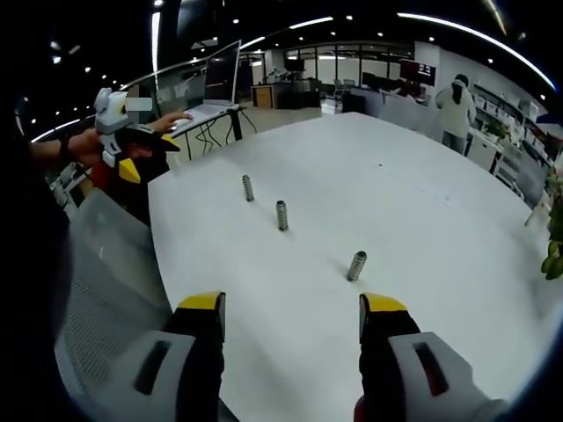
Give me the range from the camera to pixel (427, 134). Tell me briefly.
35 inches, roughly.
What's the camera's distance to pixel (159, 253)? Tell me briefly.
Approximately 11 inches.
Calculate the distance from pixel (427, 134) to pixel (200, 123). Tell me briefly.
Around 50 inches.
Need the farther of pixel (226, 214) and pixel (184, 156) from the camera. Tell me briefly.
Pixel (184, 156), I'd say.
